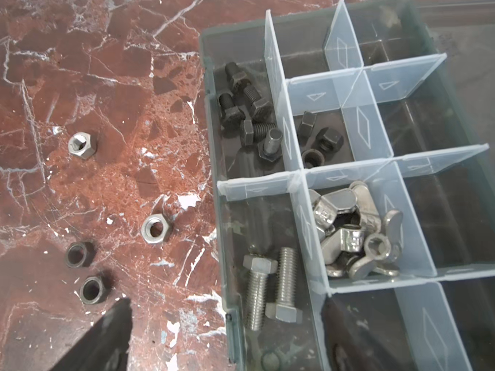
If air were blown at the black hex nut located at (329, 138) from the photo's middle outward, which way would the black hex nut located at (329, 138) be pushed, right or left? right
Pulling the translucent plastic divider located at (397, 77) toward the side edge of the photo it's closest to: left or right? right
Is a small leftward camera yaw a good way to centre the black hex nut located at (329, 138)? no
Which thirds line could the translucent plastic divider located at (397, 77) reach without crossing the centre of the frame: right or left? right
To slide the dark-grey organizer box located at (372, 42) toward the centre of the photo, which side of it should I push, right or left? right
